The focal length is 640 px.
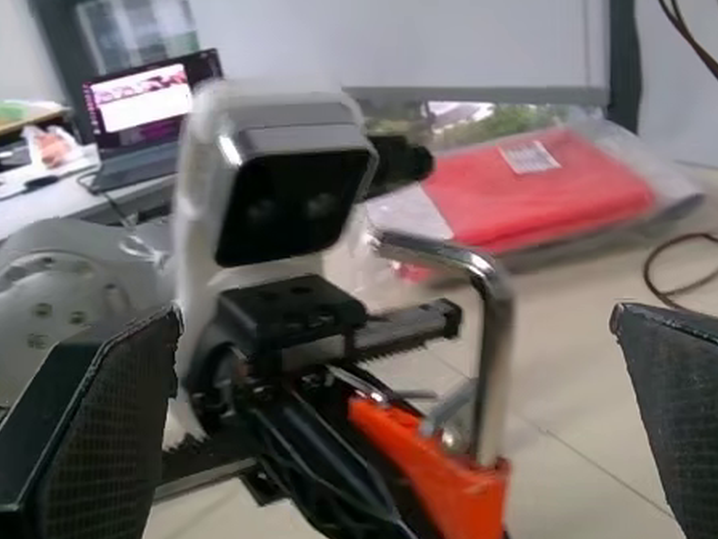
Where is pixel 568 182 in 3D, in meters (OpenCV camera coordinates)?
(0.168, -0.070, 0.519)

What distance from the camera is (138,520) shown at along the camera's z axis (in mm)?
76

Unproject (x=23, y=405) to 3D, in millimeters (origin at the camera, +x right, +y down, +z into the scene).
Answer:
(-37, 15, 67)

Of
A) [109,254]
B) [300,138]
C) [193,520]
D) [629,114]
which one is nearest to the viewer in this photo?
[300,138]

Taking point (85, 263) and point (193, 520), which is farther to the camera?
point (193, 520)

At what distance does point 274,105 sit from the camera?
16.5 cm

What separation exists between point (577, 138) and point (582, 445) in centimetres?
32.3

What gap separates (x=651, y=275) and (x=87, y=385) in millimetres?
491

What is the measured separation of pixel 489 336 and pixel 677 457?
4.0 cm

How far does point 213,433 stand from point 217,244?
55 millimetres

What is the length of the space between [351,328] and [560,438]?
0.221 metres

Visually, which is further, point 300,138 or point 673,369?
point 300,138

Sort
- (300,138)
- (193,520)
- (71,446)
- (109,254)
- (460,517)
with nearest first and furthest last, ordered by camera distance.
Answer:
(71,446) < (460,517) < (300,138) < (109,254) < (193,520)

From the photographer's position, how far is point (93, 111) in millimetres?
1344

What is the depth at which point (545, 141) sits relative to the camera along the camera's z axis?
582 mm

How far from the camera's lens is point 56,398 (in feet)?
0.222

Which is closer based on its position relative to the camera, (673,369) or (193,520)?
(673,369)

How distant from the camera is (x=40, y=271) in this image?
0.214 meters

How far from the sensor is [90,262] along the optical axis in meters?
0.220

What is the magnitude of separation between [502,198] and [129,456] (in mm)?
472

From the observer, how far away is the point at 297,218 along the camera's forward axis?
17.8cm

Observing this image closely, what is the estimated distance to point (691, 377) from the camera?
0.082 m

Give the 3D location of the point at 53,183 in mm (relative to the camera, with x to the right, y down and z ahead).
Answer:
(-621, -175, 1267)
